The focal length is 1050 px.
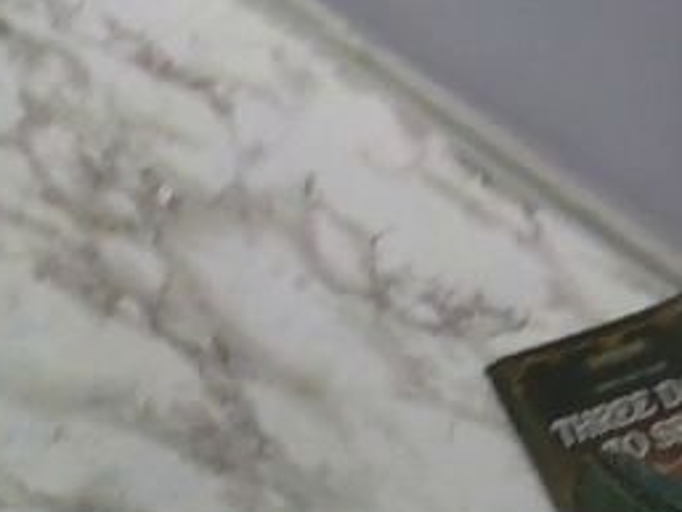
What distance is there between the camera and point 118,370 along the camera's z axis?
1.709 ft

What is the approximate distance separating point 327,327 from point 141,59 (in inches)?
8.03

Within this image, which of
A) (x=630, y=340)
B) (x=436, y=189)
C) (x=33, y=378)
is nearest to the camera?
(x=33, y=378)

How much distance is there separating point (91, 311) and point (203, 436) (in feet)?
0.292

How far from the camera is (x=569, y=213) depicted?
2.059 feet

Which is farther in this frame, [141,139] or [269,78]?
[269,78]

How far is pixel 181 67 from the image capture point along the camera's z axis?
0.631 metres

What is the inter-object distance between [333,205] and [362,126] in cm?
6.2

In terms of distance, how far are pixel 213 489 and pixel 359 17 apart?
323mm

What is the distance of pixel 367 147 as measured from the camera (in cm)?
62.5

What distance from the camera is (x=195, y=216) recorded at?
57.8cm

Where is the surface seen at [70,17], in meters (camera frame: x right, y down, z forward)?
(-0.163, -0.143, 0.636)

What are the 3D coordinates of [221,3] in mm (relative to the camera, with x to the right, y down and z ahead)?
(-75, -156, 664)

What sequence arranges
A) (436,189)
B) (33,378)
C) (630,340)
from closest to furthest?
(33,378) < (630,340) < (436,189)

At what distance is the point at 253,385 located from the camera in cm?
53.0

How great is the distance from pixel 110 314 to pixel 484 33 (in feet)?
0.884

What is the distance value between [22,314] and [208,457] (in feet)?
0.398

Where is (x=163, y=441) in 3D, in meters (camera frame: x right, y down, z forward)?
(-0.088, 0.091, 0.506)

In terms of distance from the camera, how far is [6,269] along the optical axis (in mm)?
539

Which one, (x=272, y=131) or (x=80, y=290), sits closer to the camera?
(x=80, y=290)

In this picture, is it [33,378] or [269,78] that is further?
[269,78]

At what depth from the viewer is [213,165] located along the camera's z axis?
598 millimetres

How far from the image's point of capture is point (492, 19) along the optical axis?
60.9cm
